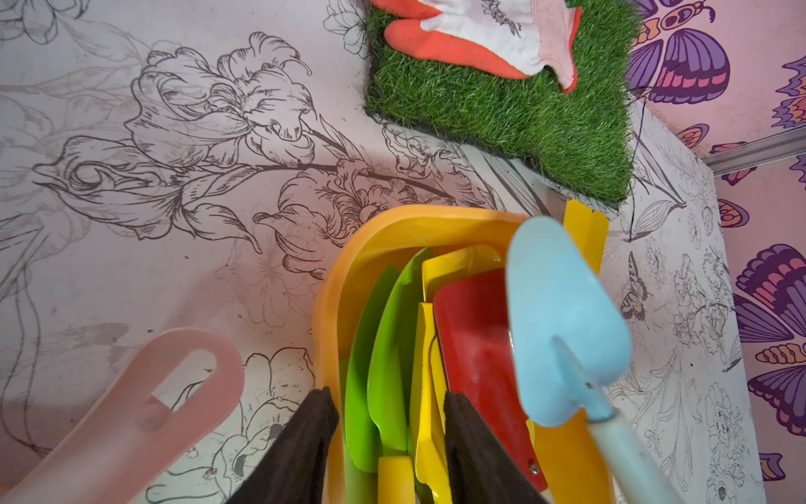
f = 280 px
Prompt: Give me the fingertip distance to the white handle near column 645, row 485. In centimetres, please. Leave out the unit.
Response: 10.7

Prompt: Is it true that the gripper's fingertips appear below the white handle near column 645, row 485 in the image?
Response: no

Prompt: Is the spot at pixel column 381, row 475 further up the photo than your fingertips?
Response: no

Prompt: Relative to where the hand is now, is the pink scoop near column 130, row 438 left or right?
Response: left

